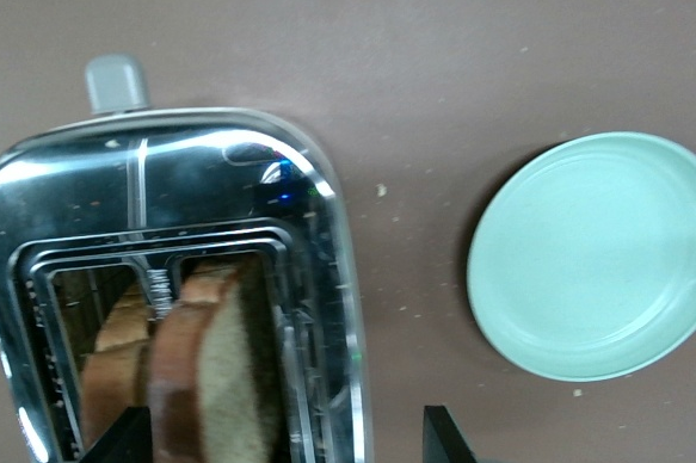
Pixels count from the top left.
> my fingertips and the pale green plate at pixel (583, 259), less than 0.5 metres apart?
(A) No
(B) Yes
B
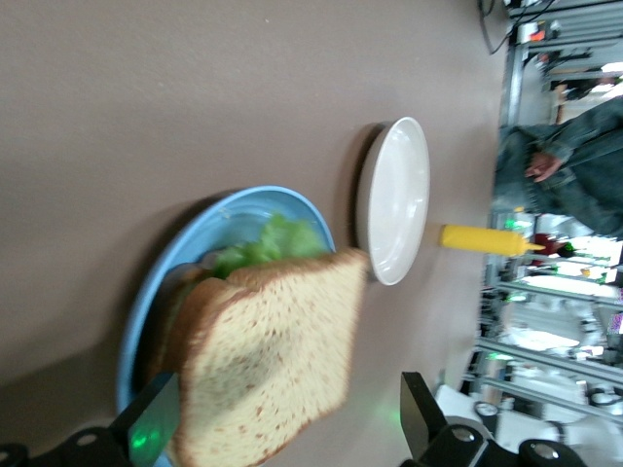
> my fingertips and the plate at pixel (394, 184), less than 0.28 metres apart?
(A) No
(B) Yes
A
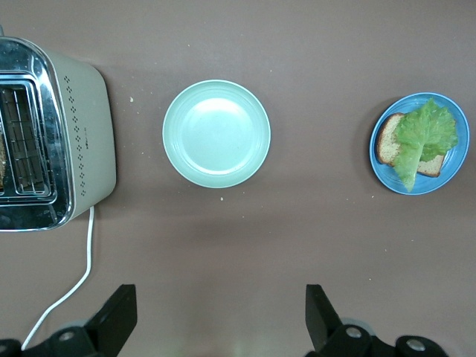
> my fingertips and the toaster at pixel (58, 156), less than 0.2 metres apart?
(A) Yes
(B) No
B
